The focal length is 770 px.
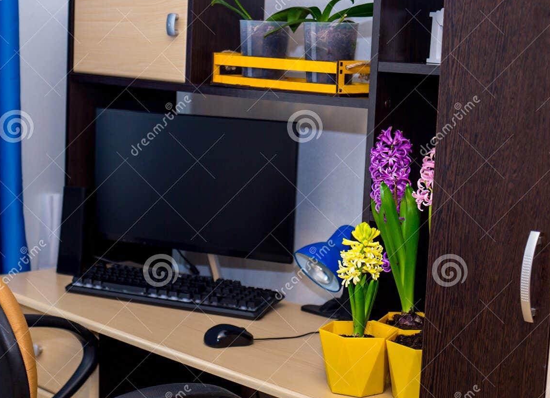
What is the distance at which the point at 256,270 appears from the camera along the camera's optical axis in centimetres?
236

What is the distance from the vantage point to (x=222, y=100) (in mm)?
2359

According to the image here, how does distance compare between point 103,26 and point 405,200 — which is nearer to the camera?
point 405,200

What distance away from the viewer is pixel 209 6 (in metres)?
2.08

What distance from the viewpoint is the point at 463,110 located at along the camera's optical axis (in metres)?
1.32

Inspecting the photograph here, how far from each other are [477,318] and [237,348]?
2.04 ft

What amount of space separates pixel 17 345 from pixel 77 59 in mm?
1185

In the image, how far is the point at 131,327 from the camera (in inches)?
73.0

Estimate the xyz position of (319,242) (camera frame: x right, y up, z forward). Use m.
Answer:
(0.12, -0.12, 2.10)

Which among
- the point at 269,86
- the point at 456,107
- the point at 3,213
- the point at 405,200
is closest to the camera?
the point at 456,107

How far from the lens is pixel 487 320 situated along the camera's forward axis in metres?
1.32

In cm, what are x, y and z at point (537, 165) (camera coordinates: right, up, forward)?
(41, 5, 124)

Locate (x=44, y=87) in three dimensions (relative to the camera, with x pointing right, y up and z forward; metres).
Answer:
(-0.74, 0.36, 2.45)

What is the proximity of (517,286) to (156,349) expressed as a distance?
830 mm

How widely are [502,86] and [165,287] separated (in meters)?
1.12

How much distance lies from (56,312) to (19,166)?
0.56m

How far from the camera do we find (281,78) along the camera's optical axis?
6.38 ft

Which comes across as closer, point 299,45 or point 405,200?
point 405,200

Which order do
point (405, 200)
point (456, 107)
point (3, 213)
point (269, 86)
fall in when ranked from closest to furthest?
point (456, 107)
point (405, 200)
point (269, 86)
point (3, 213)

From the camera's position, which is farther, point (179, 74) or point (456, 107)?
point (179, 74)

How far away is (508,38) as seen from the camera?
49.8 inches

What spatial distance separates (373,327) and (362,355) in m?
0.12

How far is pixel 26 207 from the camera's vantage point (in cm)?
244
